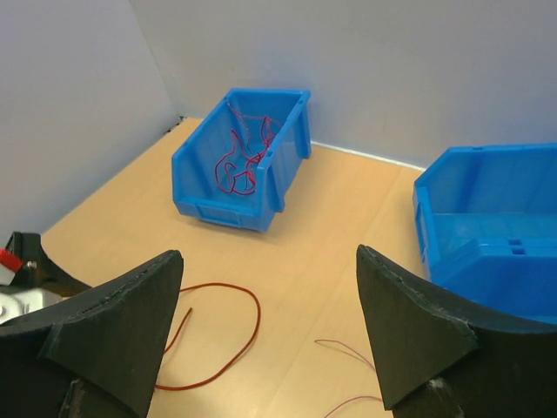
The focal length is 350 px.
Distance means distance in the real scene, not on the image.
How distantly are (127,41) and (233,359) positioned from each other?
0.645m

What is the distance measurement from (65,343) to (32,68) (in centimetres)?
67.4

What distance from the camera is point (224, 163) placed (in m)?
0.612

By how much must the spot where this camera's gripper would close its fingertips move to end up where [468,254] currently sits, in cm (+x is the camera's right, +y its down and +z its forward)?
(18.5, 2.2, 17.7)

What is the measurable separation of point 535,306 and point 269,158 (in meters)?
0.343

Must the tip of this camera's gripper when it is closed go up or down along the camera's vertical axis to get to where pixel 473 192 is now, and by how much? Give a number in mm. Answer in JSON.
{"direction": "up", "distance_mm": 45}

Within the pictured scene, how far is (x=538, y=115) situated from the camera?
0.420m

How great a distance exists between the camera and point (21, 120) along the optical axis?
57.5 cm

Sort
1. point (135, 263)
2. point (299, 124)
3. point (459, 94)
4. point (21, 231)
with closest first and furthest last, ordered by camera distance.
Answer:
point (459, 94) < point (135, 263) < point (299, 124) < point (21, 231)

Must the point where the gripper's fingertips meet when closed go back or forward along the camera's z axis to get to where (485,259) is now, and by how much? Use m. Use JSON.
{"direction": "forward", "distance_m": 0.163}

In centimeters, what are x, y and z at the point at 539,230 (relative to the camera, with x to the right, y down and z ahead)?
(33.5, 2.4, 44.0)

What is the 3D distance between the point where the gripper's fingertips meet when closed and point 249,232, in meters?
0.379

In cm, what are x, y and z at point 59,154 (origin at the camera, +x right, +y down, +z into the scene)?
(-41.5, -10.7, 64.1)

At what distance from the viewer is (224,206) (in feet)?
1.617

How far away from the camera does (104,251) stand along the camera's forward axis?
21.58 inches

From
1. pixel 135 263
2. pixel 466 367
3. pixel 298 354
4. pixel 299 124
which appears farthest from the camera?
pixel 299 124

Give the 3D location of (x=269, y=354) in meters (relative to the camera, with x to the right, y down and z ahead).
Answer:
(-0.012, 0.164, 0.392)

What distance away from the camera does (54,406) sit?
0.224 feet

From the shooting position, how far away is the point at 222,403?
36.5 centimetres

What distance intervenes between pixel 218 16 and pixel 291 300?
484 mm

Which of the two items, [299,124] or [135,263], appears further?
[299,124]

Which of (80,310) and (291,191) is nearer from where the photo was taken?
(80,310)

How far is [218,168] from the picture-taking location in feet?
1.972

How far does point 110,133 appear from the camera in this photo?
71.4 centimetres

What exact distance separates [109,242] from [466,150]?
540 mm

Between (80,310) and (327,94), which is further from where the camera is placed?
(327,94)

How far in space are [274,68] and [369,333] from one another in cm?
54.9
